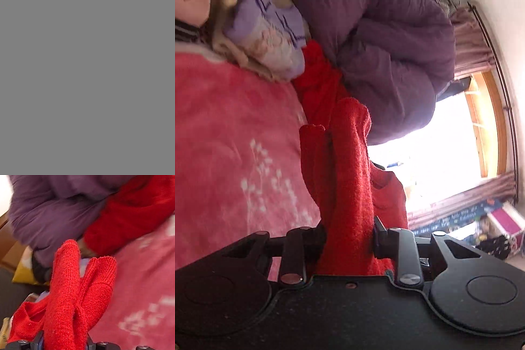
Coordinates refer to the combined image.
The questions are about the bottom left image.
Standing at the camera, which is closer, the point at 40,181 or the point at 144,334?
the point at 144,334

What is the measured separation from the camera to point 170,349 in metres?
0.234

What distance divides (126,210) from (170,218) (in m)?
0.135

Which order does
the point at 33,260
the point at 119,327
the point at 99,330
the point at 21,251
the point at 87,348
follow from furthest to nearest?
the point at 21,251, the point at 33,260, the point at 99,330, the point at 119,327, the point at 87,348

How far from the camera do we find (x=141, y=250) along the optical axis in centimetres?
49.5

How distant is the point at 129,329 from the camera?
1.109 ft

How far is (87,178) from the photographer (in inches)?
21.30

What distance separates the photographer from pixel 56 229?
2.247 feet

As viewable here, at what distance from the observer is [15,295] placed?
1.024 meters

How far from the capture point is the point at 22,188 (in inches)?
27.32

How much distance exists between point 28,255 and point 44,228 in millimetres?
437

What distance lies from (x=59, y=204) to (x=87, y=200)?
0.117 m

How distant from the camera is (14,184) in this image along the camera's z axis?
0.697m

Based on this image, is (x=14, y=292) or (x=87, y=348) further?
(x=14, y=292)

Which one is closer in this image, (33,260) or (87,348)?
(87,348)

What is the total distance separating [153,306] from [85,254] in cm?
38.3

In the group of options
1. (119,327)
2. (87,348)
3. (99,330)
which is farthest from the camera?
(99,330)

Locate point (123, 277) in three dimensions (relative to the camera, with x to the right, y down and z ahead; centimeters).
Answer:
(9.4, 3.8, 47.7)

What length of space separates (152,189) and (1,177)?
143.8 cm

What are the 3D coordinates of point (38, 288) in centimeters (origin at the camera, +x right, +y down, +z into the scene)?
(-28.6, 15.2, 104.9)

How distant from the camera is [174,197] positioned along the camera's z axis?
18.09 inches

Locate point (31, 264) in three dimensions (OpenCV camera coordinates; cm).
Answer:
(-30.9, 0.6, 100.2)

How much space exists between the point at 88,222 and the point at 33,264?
1.507 ft
